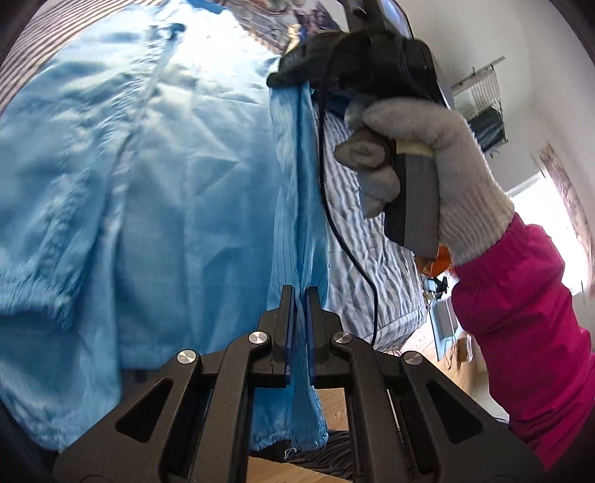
Operator: The point at x=220, y=120 or the point at x=192, y=199, which one's closer?
Robot: the point at x=192, y=199
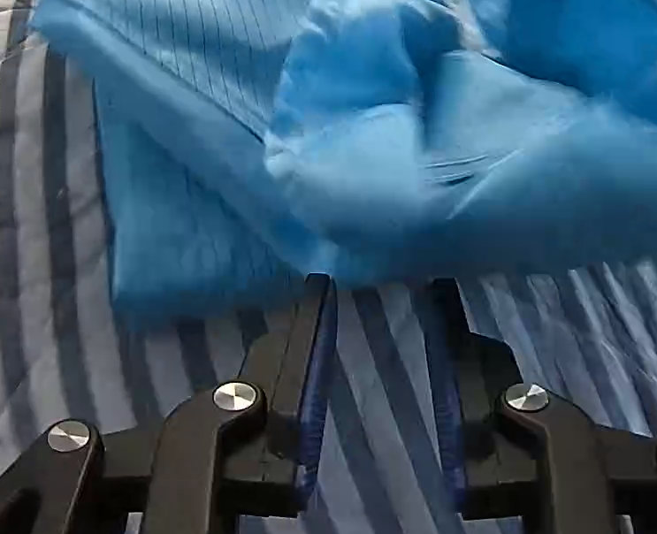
Operator: The point at x=597, y=395 or the point at x=255, y=411, which one's closer?
Robot: the point at x=255, y=411
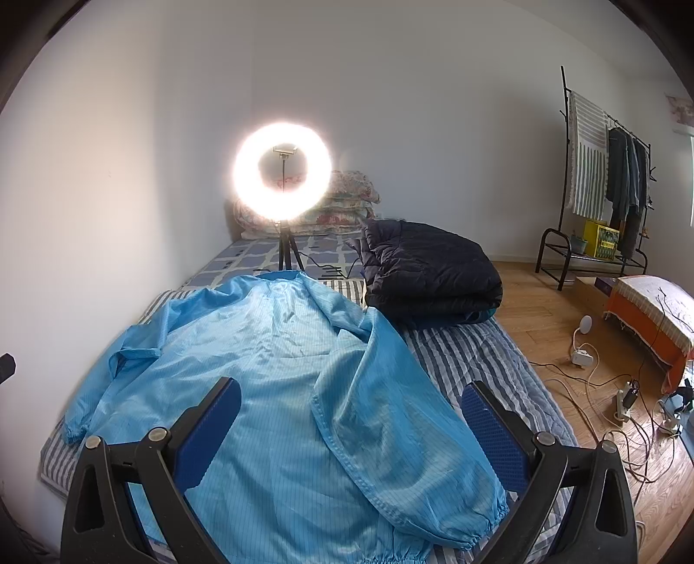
Operator: The point at x=322, y=445 or the point at x=279, y=275, which one's closer?
Robot: the point at x=322, y=445
